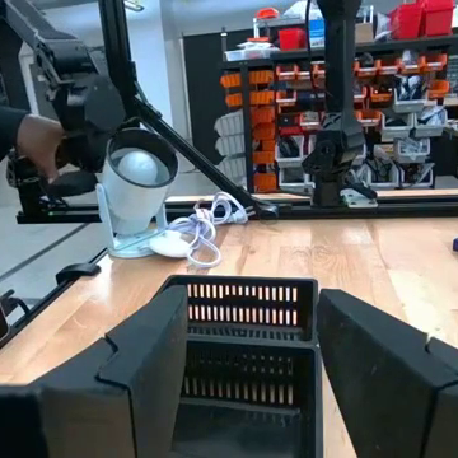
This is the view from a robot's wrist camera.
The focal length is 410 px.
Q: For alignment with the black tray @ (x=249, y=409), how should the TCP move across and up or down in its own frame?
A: right: 1.9 centimetres, then down: 18.9 centimetres
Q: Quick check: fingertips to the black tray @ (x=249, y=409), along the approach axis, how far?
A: approximately 15.6 centimetres
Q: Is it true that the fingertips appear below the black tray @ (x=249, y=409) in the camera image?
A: no
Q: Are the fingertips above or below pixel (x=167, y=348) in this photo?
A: above
